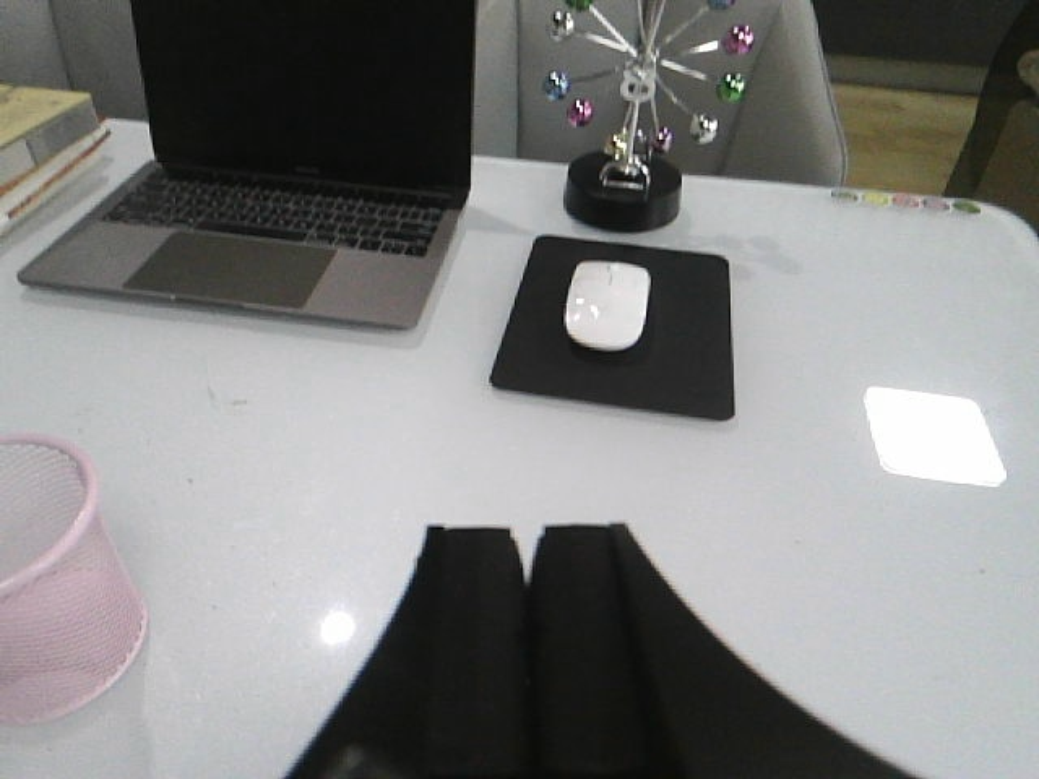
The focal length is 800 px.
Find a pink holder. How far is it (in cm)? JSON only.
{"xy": [54, 581], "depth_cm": 26.7}
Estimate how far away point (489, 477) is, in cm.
39.6
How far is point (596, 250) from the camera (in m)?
0.585
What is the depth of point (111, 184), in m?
0.664
